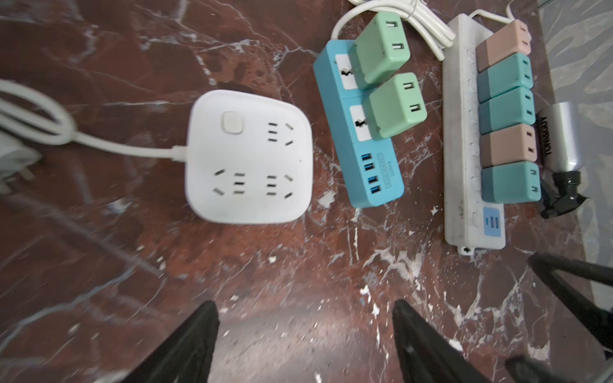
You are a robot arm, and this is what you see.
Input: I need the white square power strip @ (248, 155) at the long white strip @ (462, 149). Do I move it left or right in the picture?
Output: right
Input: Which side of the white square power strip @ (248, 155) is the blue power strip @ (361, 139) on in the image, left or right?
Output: right
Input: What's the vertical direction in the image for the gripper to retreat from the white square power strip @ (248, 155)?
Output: down
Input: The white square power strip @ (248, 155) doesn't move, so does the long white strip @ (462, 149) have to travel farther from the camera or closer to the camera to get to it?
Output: closer
